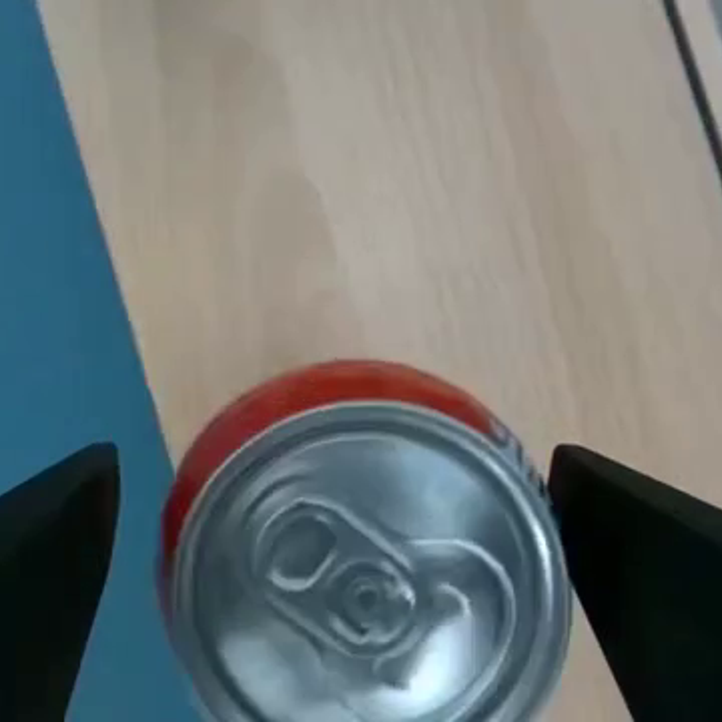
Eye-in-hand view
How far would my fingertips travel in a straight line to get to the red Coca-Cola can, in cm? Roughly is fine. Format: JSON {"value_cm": 2}
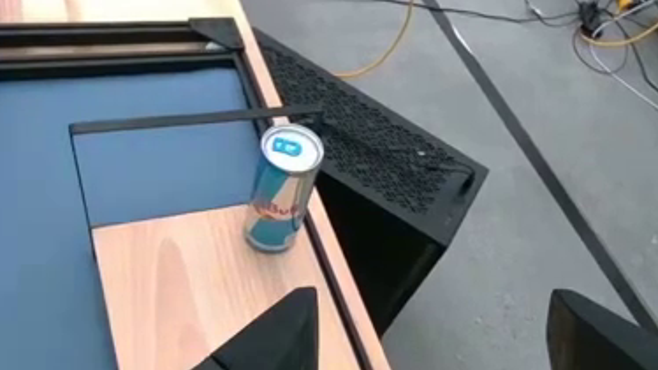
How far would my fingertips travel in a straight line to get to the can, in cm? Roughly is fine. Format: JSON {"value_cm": 39}
